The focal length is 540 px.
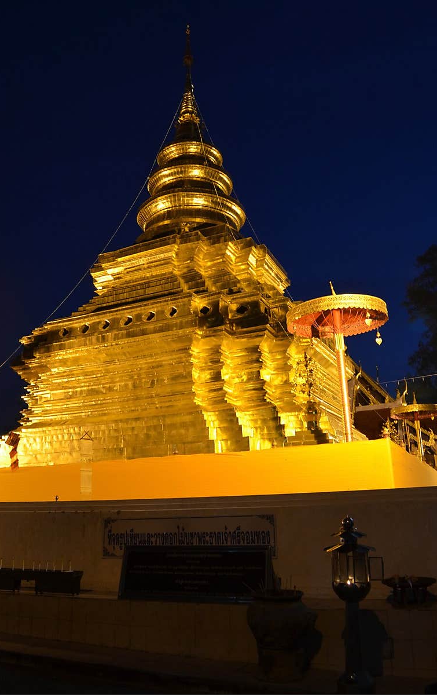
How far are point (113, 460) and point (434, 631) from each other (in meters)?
8.35

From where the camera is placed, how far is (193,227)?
63.3 feet

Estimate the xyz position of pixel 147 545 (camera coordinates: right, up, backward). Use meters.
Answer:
(-0.98, -2.73, -7.58)

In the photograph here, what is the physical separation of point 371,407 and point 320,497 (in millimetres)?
14949

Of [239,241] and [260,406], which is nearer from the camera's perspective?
[260,406]

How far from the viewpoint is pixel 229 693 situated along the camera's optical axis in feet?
17.1

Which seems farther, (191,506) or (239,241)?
(239,241)

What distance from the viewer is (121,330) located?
1571cm

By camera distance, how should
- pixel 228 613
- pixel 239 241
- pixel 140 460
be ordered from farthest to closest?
pixel 239 241
pixel 140 460
pixel 228 613

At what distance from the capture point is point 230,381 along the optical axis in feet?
46.4

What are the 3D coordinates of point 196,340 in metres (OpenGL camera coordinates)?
(-0.58, 0.20, -14.40)

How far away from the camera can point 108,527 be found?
7.93 m

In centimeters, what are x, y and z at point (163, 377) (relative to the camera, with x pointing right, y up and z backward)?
(-144, -77, -1427)

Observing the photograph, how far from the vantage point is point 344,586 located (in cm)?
497

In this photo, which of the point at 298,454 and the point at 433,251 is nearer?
the point at 298,454

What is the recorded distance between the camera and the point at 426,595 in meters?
5.75

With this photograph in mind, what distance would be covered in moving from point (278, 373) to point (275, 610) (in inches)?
369

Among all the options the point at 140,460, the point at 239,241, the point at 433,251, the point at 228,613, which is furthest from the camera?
the point at 433,251

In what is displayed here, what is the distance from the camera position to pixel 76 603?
22.5ft

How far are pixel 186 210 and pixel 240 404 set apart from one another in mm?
9329

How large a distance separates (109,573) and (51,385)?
30.8 feet

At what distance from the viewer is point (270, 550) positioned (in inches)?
273
